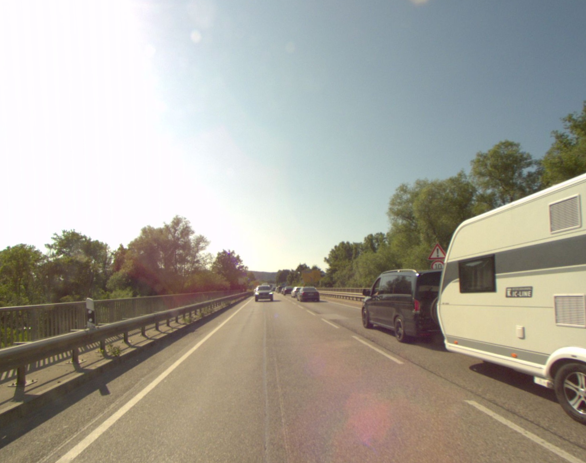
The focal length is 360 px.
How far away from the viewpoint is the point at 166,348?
9295mm

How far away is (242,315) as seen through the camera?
19.6 metres

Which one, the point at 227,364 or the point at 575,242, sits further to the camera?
the point at 227,364

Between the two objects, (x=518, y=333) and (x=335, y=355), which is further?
(x=335, y=355)

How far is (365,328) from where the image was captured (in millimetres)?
12736

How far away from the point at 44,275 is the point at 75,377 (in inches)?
1372

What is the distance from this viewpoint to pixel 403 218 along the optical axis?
42774 millimetres

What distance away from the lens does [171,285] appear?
49691 millimetres

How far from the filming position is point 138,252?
53428mm

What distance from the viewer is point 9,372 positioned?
14.4ft

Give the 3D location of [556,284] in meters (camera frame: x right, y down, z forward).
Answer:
(2.82, 0.61, 4.18)

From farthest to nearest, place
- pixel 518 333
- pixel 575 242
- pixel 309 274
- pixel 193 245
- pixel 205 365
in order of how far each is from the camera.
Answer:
pixel 309 274 → pixel 193 245 → pixel 205 365 → pixel 518 333 → pixel 575 242

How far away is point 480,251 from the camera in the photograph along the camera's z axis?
5.58 metres

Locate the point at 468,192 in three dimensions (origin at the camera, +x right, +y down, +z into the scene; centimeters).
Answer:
(1890, -392, 4305)

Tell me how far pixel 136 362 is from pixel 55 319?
2.04m

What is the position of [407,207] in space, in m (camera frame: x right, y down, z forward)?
(12.15, -2.23, 41.71)

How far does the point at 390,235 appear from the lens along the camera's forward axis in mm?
47347

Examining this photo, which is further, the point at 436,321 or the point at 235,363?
the point at 436,321

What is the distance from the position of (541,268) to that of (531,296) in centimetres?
39

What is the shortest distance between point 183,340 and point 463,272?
27.4ft

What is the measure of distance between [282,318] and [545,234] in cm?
1385

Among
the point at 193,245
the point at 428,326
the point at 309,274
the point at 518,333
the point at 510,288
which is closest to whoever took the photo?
the point at 518,333

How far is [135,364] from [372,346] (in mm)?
5769
